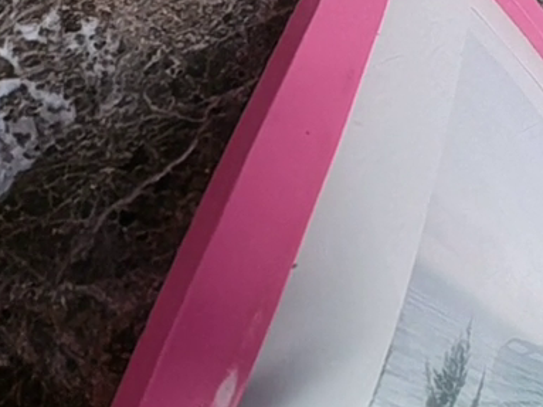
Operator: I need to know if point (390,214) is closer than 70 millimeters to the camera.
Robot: no
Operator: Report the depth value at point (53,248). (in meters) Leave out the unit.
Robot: 0.101
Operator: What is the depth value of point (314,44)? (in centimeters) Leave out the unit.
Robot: 12.3
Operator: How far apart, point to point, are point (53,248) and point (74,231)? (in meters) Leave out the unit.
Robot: 0.006
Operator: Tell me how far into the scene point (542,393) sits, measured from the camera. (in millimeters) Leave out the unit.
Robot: 181
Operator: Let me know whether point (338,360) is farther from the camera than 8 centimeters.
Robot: yes
